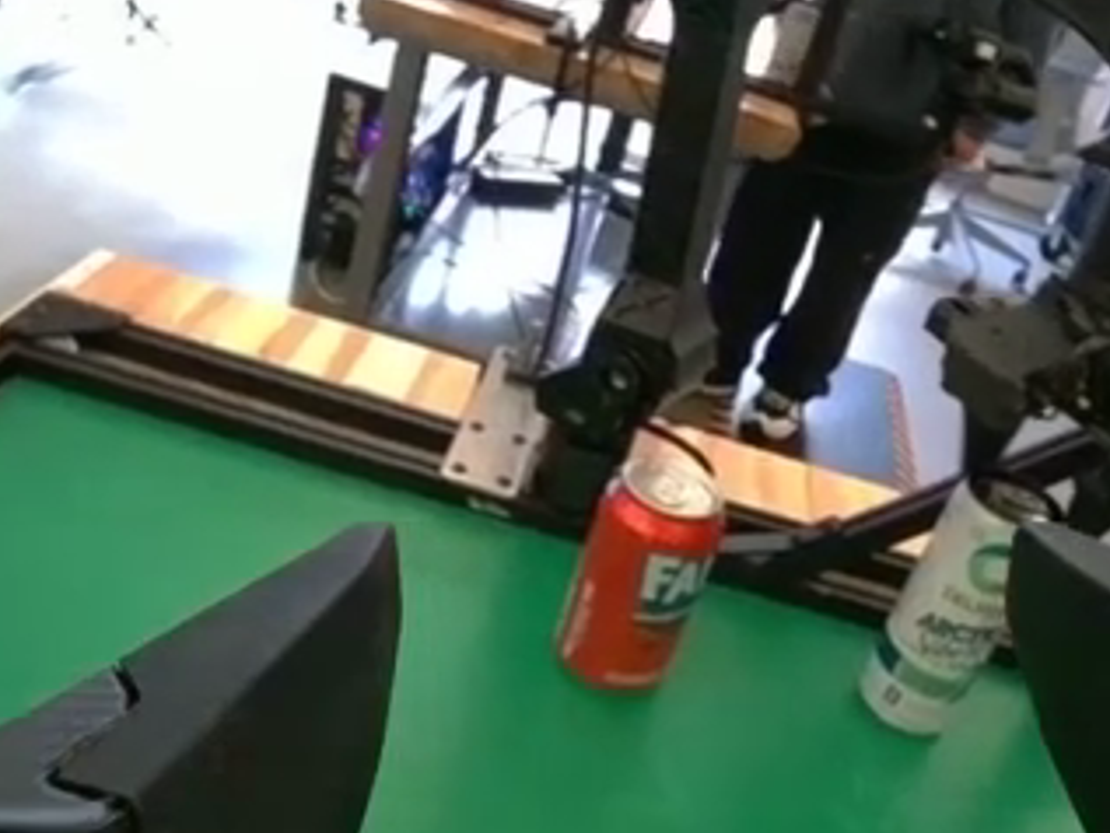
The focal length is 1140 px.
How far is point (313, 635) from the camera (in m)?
0.082
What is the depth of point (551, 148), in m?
3.237
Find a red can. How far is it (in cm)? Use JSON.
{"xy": [656, 523], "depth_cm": 56.2}
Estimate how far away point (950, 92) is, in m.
2.018
